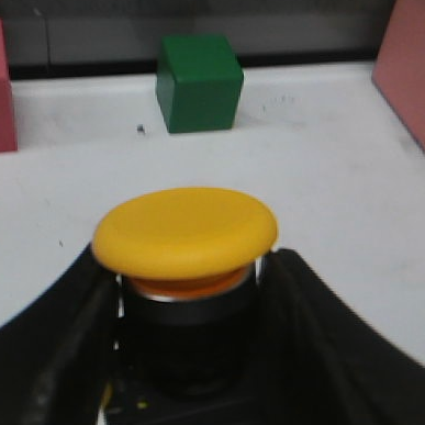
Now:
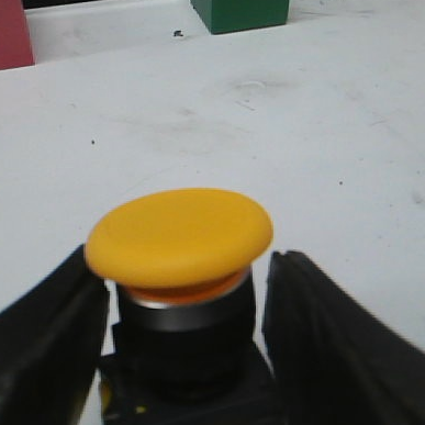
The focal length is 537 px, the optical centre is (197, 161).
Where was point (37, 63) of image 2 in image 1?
[20, 149]
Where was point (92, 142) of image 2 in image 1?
[61, 243]
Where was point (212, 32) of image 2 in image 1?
[169, 132]
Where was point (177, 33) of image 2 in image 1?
[140, 128]
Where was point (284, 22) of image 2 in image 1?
[230, 128]
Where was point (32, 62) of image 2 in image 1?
[15, 148]
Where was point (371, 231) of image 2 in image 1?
hidden
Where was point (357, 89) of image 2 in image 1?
[275, 209]
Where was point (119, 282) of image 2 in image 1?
on the gripper
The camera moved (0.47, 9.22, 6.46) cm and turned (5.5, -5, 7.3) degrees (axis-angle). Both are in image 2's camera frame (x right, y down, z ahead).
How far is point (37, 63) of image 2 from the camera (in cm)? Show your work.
In image 1: (20, 149)
Lens distortion: small
Corrected for the turn = (20, 149) rotated by (-5.5, 5, -7.3) degrees = (73, 219)
Shift in y = 219 - 63 = 156 px
Pixels from centre = 219 - 161 = 58 px
Depth = (focal length * move down - pixels from centre * move ahead) / shift = (537 * 9.22 - 58 * 6.46) / 156 = (4951.14 - 374.68) / 156 = 4576.46 / 156 = 29.3 cm
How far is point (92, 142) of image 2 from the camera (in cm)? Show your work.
In image 1: (61, 243)
Lens distortion: small
Corrected for the turn = (61, 243) rotated by (-5.5, 5, -7.3) degrees = (122, 309)
Shift in y = 309 - 142 = 167 px
Pixels from centre = 309 - 161 = 148 px
Depth = (focal length * move down - pixels from centre * move ahead) / shift = (537 * 9.22 - 148 * 6.46) / 167 = (4951.14 - 956.08) / 167 = 3995.06 / 167 = 23.9 cm
